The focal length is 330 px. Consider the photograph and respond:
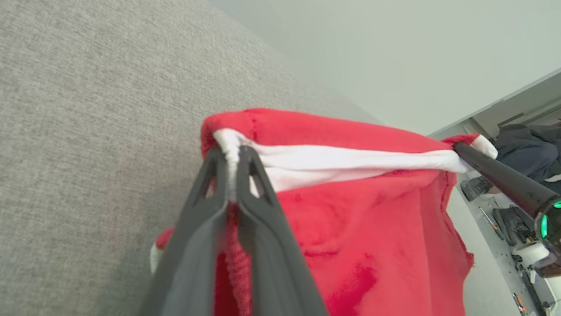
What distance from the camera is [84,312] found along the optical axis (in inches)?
3.69

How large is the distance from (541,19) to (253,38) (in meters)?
0.821

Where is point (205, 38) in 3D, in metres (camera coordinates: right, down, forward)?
(-0.054, -0.088, 0.230)

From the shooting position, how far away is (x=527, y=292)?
2.496 meters

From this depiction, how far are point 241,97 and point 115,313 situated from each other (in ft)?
0.504

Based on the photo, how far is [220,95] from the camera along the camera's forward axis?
201 mm

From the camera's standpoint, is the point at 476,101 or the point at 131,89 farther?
the point at 476,101

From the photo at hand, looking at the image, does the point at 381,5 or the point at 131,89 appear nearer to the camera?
the point at 131,89

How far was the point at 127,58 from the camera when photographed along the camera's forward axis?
15.5 centimetres

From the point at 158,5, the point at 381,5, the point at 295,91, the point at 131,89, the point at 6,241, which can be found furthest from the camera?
the point at 381,5

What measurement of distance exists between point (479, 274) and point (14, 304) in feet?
1.591

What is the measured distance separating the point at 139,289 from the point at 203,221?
0.057 m

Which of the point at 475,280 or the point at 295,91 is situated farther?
the point at 475,280

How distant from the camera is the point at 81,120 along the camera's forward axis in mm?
120

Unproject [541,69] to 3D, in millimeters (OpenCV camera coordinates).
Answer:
(705, -243, 979)

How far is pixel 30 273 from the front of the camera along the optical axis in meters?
0.086

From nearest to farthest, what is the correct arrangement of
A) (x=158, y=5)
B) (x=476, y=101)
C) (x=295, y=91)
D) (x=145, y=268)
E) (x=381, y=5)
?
(x=145, y=268)
(x=158, y=5)
(x=295, y=91)
(x=381, y=5)
(x=476, y=101)

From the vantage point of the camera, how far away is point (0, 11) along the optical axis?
0.113 metres

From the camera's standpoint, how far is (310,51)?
747 millimetres

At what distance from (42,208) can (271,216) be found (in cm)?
7.7

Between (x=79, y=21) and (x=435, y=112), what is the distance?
108.1 cm

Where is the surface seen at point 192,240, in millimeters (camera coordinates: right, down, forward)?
(-19, 18, 69)

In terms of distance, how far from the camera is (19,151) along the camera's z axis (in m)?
0.097
